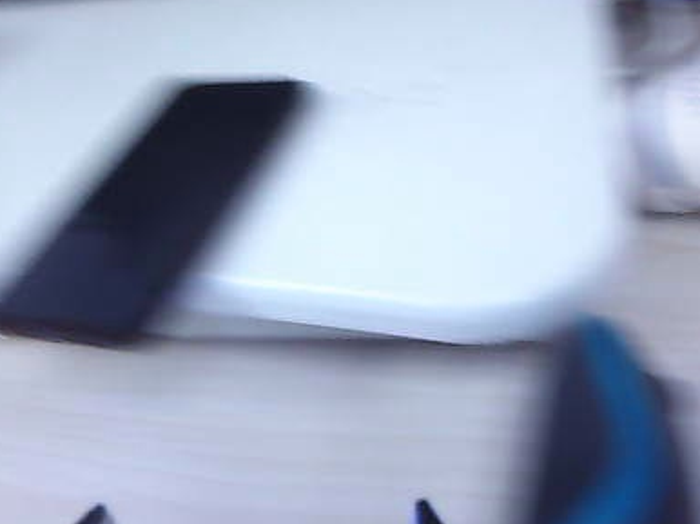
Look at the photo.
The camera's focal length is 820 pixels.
**Must the end effector translate rightward to align with the phone?**
No.

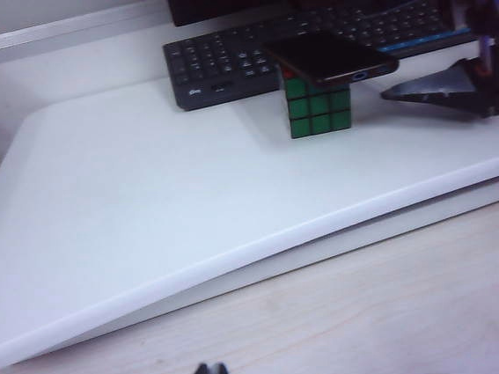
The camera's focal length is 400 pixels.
**Must the end effector translate rightward to align with the phone?**
Yes.

